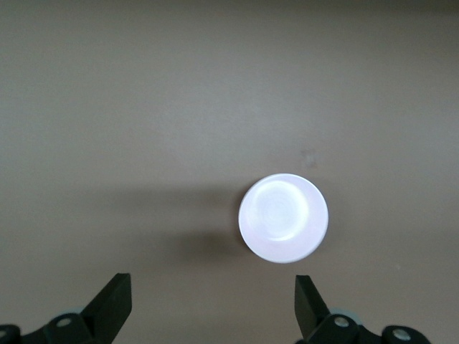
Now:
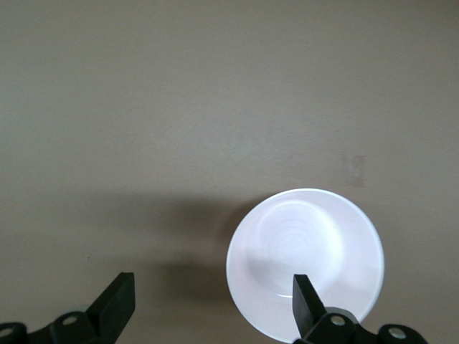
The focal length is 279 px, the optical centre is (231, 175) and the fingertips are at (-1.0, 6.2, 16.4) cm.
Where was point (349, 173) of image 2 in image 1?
[307, 160]
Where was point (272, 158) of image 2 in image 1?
[257, 156]
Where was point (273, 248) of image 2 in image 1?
[265, 211]
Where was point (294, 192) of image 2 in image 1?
[273, 176]
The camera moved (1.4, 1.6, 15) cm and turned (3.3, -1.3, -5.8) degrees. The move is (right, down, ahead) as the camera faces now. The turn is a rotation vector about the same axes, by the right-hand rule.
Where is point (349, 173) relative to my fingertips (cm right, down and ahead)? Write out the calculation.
In image 1: (307, 160)
Lens distortion: small
Without the rotation = (307, 160) rotated by (-3.3, 1.3, 5.8) degrees = (314, 184)
Shift in x = 314 − 349 = -35 px
Pixels from centre = 314 − 231 = 83 px
Depth = (focal length × move right − pixels from centre × move ahead) ÷ shift = (279 × 1.4 − 83 × 15) ÷ (-35) = (390.6 − 1245) ÷ (-35) = -854.4 ÷ (-35) = 24.4 cm
Right of the camera = (x − centre x) × depth ÷ focal length = (349 − 231) × 24.4 ÷ 279 = 10.3 cm
Down from the camera = (y − centre y) × depth ÷ focal length = (173 − 175) × 24.4 ÷ 279 = -0.2 cm
Offset = (right, down, depth) − fingertips = (10.3, -0.2, 24.4) − (-1.0, 6.2, 16.4) = (11.3, -6.4, 8.0) cm
Would closing now pinch that exact spot? no
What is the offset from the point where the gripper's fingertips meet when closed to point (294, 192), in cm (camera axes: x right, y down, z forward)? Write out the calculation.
In image 1: (273, 176)
Lens distortion: small, but the shift is too small to rely on once the turn is undone
Depth by eye ≈ 22.0 cm
Right of the camera = (x − centre x) × depth ÷ focal length = (294 − 231) × 22.0 ÷ 279 = 5.0 cm
Down from the camera = (y − centre y) × depth ÷ focal length = (192 − 175) × 22.0 ÷ 279 = 1.3 cm
Offset = (right, down, depth) − fingertips = (5.0, 1.3, 22.0) − (-1.0, 6.2, 16.4) = (6.0, -4.9, 5.6) cm
Would closing now pinch that exact spot? no
